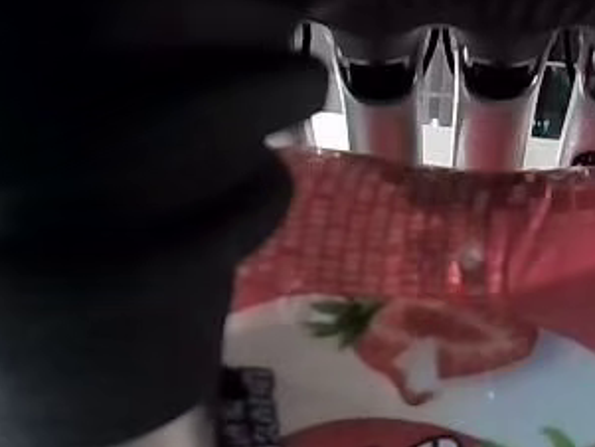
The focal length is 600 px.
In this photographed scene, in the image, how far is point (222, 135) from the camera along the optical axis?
2.24 inches

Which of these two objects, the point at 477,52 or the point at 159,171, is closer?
the point at 159,171

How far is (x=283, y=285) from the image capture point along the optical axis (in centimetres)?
8.7

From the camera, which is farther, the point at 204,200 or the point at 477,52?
the point at 477,52

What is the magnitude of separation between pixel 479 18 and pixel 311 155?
0.109 ft

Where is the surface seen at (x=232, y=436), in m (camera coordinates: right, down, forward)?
(-0.010, 0.031, 0.086)

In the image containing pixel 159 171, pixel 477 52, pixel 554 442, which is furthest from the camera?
pixel 477 52

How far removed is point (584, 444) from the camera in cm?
7.4

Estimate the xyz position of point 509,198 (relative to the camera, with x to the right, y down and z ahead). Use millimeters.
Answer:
(32, -4, 90)

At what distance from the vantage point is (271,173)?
6.4cm

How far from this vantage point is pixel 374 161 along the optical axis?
0.320ft

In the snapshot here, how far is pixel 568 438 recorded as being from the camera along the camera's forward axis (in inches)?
2.92

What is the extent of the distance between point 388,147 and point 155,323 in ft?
0.323

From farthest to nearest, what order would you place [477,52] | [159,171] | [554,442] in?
[477,52] > [554,442] > [159,171]

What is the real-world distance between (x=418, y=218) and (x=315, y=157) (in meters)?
0.021

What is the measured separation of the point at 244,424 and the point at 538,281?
4.7 cm

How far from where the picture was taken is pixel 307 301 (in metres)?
0.085

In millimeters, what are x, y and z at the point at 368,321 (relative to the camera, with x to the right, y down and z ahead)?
(10, 14, 83)

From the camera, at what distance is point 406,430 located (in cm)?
8.0

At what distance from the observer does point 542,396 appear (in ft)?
0.248

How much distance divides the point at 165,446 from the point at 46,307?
22 mm

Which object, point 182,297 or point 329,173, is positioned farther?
point 329,173

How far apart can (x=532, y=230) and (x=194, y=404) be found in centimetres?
5.2
